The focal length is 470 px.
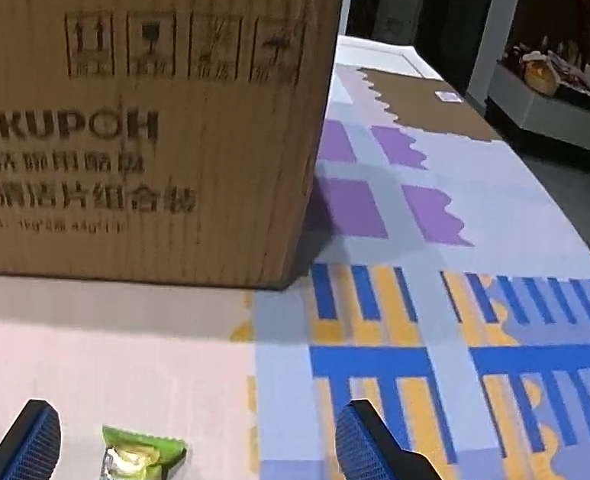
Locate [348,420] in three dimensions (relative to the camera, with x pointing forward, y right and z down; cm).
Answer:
(11.4, 1.5, 4.5)

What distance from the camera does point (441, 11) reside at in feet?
9.55

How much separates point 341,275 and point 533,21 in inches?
98.09

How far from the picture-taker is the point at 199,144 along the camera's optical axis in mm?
173

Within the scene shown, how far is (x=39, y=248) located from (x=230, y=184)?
9.7 centimetres

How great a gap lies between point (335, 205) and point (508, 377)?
15.0cm

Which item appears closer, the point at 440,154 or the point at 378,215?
the point at 378,215

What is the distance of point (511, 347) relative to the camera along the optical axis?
9.29 inches

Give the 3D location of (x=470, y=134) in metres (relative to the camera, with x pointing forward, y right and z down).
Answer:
(0.442, 0.178, -0.105)

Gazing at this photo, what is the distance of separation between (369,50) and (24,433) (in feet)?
2.06

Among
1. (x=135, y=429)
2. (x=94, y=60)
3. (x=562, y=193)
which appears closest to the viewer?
(x=94, y=60)

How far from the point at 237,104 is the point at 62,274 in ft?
0.40

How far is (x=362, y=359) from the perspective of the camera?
0.699ft

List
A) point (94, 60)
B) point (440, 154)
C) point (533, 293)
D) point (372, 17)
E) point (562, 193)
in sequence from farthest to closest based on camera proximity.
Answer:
point (372, 17) > point (562, 193) > point (440, 154) > point (533, 293) > point (94, 60)

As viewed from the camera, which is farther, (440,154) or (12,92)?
(440,154)

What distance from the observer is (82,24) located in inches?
5.29

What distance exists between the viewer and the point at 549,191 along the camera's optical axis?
6.616 feet

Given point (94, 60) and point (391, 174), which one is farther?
point (391, 174)

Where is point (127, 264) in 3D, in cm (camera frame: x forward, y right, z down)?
(21.0, -7.8, 1.1)

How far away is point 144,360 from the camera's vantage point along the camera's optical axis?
0.625ft

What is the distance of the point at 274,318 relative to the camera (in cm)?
22.3

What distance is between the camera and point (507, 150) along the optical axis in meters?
0.43

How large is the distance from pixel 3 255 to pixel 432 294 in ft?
0.74
